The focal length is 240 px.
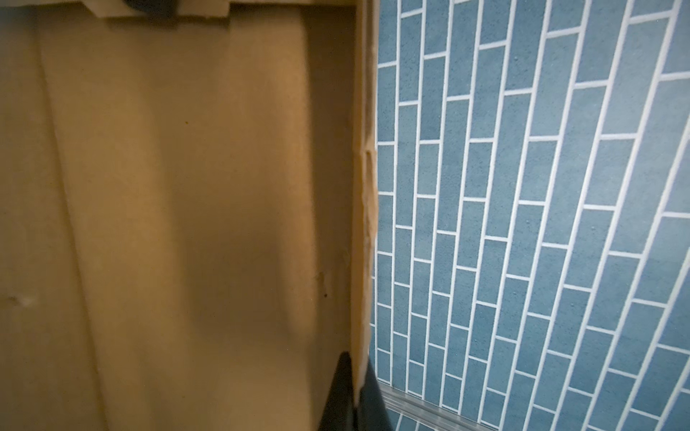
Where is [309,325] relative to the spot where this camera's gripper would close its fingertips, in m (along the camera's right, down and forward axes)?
(-0.021, -0.001, 0.034)

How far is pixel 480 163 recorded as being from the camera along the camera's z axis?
41.0 cm

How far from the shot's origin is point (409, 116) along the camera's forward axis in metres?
0.442

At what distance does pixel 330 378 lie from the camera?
5.11 inches

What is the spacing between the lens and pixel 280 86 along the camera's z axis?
94 millimetres

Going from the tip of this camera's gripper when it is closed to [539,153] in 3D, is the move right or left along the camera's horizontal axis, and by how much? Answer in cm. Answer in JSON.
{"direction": "right", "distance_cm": 28.8}

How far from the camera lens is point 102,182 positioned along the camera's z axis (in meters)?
0.112

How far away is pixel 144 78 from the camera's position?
0.101 m

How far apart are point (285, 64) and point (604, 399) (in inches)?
26.24

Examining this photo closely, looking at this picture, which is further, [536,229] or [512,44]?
[536,229]

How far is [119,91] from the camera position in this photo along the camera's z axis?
0.336 feet

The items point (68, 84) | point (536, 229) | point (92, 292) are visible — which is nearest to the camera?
point (68, 84)

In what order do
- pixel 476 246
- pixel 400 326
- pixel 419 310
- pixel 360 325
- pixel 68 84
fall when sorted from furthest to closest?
pixel 400 326
pixel 419 310
pixel 476 246
pixel 68 84
pixel 360 325

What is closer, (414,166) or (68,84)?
(68,84)

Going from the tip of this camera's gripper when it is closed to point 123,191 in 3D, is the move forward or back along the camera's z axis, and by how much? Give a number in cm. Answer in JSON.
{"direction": "forward", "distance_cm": 1.9}

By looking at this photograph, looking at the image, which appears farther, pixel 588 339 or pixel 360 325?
pixel 588 339

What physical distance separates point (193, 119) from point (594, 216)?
503 mm

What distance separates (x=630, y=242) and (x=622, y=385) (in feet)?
0.785

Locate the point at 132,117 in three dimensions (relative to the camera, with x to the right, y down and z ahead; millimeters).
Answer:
(-95, -44, 105)

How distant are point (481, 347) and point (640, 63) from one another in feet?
1.562

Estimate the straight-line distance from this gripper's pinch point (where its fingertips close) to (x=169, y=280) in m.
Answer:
0.101

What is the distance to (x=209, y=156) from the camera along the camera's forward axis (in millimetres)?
106

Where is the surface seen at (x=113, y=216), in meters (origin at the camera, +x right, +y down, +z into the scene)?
(-0.114, -0.004, 0.116)

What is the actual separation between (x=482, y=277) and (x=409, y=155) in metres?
0.254

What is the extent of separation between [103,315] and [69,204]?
2.19 inches

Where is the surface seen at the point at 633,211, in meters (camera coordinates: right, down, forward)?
(0.397, -0.019, 0.342)

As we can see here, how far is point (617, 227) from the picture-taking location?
0.354m
